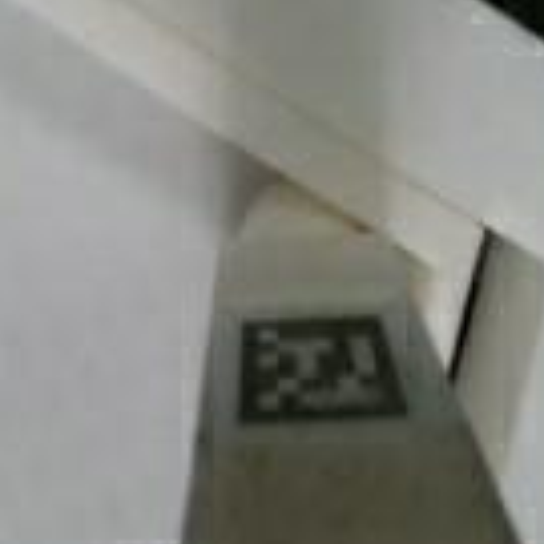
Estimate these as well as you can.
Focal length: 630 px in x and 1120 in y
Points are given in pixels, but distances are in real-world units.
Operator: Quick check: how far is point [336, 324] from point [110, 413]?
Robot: Best guess: 7.6 centimeters.
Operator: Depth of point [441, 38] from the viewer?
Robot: 11.1 centimeters from the camera.
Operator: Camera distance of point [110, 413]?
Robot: About 14.7 centimeters from the camera.
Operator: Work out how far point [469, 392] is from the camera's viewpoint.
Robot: Roughly 13.6 centimeters.
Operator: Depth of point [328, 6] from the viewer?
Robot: Depth: 10.9 centimeters.
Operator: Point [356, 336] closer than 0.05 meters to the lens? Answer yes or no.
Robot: no
